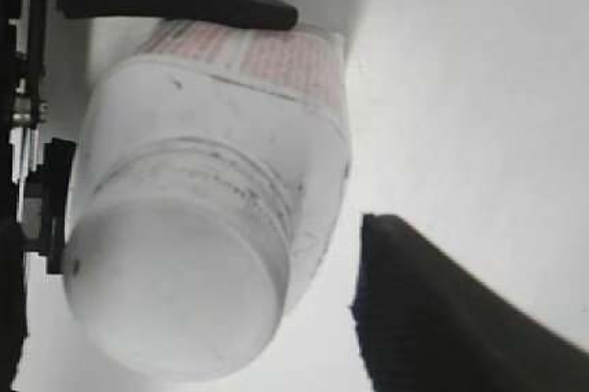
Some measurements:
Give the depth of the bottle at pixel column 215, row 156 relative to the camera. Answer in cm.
Approximately 12.2 centimetres.
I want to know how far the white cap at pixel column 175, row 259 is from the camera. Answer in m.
Approximately 0.114 metres.
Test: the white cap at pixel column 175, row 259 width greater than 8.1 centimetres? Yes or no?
No.
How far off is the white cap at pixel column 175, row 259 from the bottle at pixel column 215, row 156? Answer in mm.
Approximately 20 millimetres.
